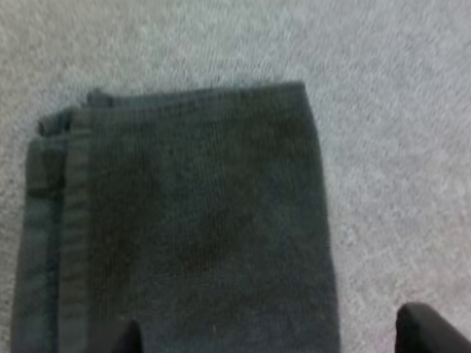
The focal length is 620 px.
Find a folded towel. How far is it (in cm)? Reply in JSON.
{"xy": [185, 219], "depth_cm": 28.3}
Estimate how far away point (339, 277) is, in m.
0.311
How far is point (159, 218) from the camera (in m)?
0.282
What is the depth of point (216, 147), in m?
0.290
